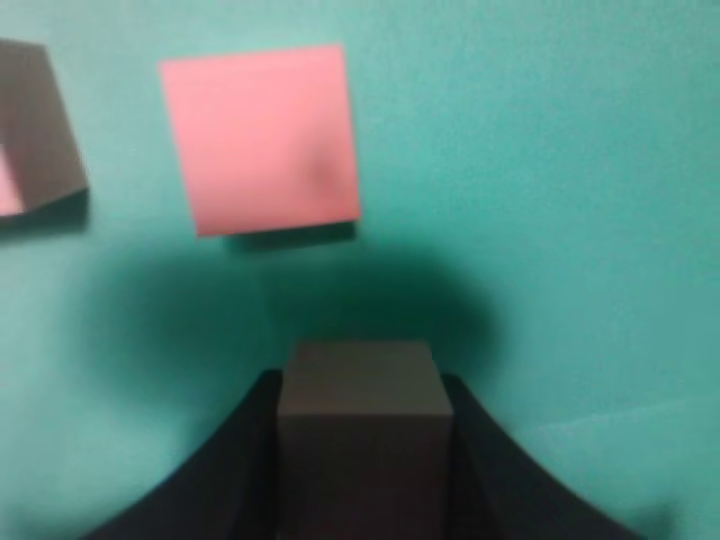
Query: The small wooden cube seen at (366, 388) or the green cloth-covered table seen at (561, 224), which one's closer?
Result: small wooden cube
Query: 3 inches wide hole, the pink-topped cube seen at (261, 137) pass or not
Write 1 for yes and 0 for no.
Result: 1
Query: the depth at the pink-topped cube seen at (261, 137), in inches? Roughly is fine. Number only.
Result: 4
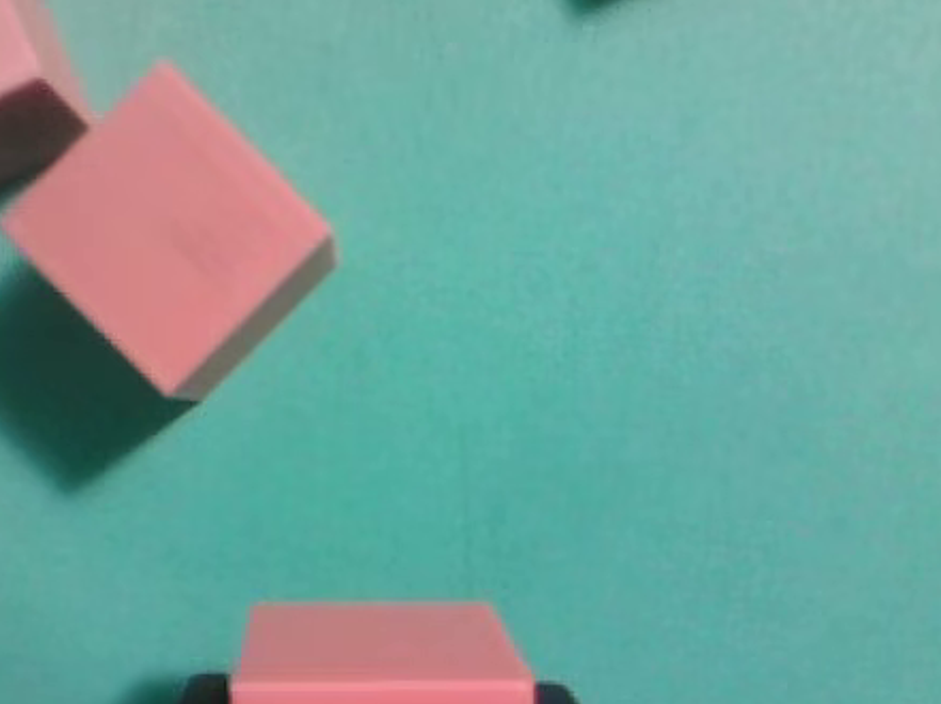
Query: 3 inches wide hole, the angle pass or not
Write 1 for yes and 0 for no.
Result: 1
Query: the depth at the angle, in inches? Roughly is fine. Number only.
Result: 5
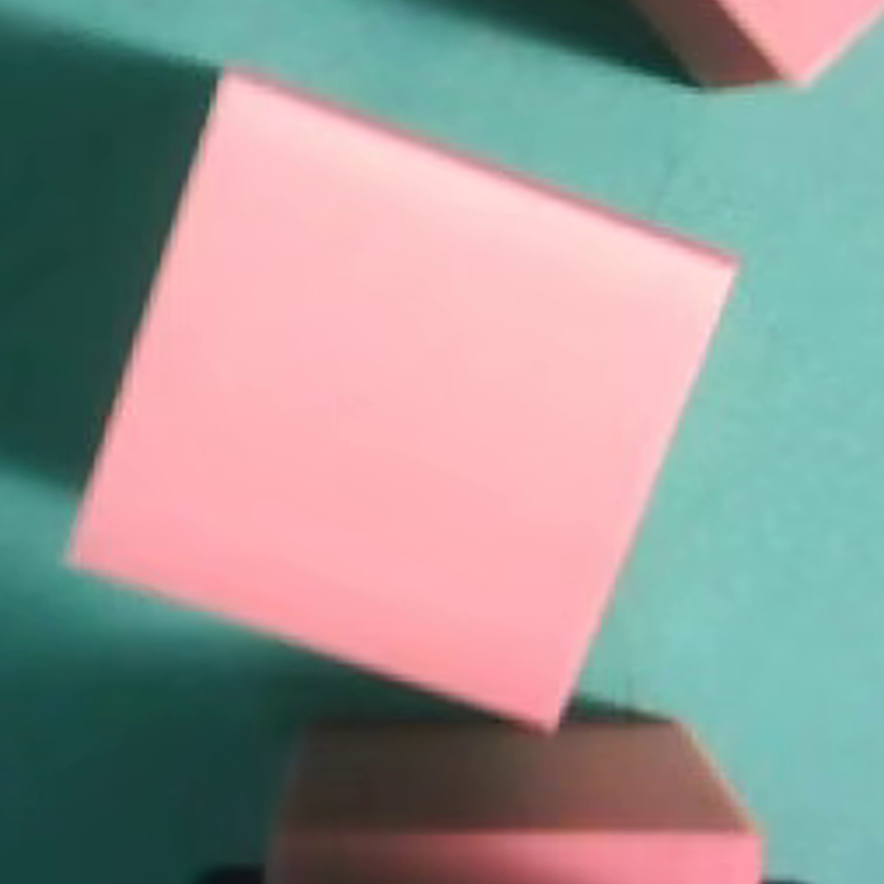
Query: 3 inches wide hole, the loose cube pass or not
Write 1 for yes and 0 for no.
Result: 1
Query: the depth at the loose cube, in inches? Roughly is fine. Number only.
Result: 4
